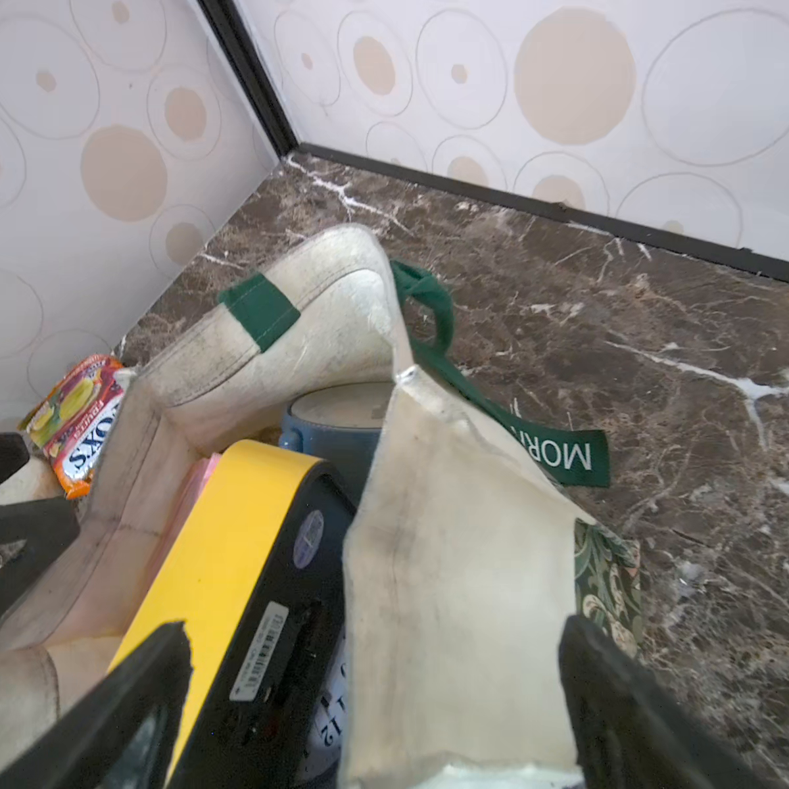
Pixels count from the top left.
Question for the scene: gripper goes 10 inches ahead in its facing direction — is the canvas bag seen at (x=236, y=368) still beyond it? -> No
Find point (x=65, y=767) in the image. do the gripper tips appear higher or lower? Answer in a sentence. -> In the image, the gripper tips appear higher than point (x=65, y=767).
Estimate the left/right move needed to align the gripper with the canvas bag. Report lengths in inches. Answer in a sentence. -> Measured left/right from the fingertips, the canvas bag sits 2.8 inches left.
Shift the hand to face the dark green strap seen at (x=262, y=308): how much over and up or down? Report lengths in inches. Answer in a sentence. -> The planar move that aligns the end effector with the dark green strap seen at (x=262, y=308) is 2.3 inches left and 0.8 inches up.
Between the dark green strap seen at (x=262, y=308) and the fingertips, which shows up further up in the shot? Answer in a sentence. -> In the shot, the dark green strap seen at (x=262, y=308) appears further up.
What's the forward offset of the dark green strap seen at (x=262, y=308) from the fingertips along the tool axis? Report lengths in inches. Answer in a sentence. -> Ignoring sideways offset, the dark green strap seen at (x=262, y=308) is ahead of the fingertips along the gripper's axis by 6.4 inches.
